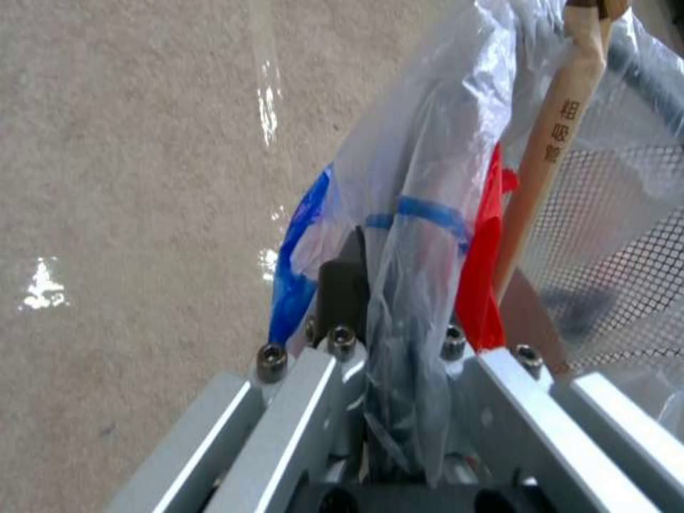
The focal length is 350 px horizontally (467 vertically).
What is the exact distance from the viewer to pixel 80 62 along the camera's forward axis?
1.479ft

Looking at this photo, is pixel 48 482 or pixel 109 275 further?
pixel 109 275

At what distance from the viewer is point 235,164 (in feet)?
1.696

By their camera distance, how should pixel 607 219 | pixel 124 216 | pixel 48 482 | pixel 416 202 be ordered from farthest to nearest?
pixel 124 216, pixel 48 482, pixel 607 219, pixel 416 202

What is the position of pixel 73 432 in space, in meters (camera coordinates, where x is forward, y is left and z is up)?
(0.359, 0.278, -0.138)

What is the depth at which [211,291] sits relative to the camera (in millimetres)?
456

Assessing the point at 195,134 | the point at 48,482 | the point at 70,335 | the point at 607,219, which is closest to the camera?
the point at 607,219

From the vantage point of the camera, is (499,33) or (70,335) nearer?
(499,33)

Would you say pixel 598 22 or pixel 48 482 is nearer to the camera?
pixel 598 22

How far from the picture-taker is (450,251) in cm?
9.0

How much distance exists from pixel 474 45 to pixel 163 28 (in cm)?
56.1

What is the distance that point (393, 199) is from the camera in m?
0.108

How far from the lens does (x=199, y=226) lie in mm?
470

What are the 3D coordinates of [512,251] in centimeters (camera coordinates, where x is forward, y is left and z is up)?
(14.8, -7.3, 0.2)

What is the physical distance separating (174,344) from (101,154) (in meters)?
0.203

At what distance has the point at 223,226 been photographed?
0.485m

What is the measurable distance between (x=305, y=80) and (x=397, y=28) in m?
0.298

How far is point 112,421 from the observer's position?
0.376 m

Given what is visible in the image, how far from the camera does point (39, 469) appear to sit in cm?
34.1

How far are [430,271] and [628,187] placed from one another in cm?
12.9

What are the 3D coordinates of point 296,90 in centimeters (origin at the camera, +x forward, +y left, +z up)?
(60.5, 8.0, 21.6)

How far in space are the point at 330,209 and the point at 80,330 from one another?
382 millimetres

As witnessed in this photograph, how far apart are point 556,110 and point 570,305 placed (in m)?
0.123
